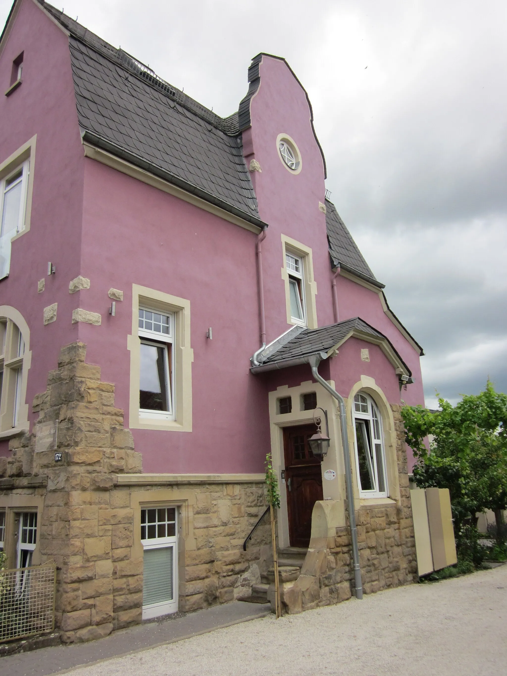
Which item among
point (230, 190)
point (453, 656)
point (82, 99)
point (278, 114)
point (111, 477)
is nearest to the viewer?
point (453, 656)

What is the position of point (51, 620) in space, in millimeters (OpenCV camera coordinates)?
(-2311, 3226, 6730)

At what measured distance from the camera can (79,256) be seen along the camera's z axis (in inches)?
311

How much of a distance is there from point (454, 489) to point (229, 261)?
7360 millimetres

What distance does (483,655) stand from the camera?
604 cm

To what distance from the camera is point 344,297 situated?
548 inches

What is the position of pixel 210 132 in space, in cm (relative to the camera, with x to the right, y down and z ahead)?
(-85, -408, 1169)

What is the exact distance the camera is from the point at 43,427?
7770mm

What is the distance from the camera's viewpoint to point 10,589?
707cm

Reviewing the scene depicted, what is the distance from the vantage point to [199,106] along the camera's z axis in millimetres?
15047

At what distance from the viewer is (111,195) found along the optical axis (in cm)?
855

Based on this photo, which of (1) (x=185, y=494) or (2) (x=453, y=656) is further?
(1) (x=185, y=494)

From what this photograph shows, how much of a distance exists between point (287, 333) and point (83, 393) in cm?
492

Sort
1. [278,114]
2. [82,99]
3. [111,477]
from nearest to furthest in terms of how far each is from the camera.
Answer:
[111,477] → [82,99] → [278,114]

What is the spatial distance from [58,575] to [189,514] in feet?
6.85

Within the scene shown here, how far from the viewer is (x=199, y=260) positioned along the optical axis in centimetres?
976

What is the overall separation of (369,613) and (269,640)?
1.92 meters

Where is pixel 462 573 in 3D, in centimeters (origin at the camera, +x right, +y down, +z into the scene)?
(422, 474, 1187)

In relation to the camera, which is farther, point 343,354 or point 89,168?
point 343,354

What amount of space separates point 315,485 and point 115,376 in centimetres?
397

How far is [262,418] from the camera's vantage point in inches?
402

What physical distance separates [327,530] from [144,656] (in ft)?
10.8

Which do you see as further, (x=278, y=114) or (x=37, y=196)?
(x=278, y=114)
